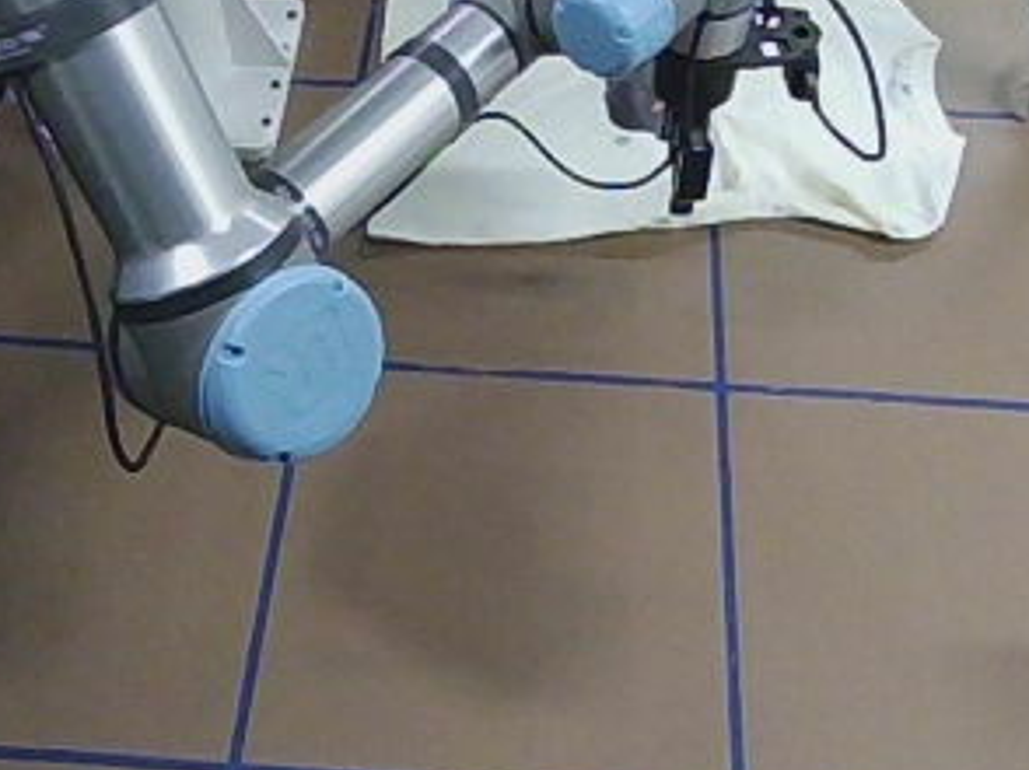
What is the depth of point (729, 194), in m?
1.351
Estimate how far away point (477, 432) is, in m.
1.205
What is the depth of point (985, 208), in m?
1.373
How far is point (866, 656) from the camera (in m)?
1.081
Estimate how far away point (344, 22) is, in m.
1.544
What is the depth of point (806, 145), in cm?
139.9
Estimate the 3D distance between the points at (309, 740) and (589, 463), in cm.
35.5
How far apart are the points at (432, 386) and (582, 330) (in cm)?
16.5
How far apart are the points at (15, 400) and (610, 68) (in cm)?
66.0
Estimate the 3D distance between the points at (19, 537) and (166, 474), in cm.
13.8
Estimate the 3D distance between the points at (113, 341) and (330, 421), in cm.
15.7
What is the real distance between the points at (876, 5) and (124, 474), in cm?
104.2
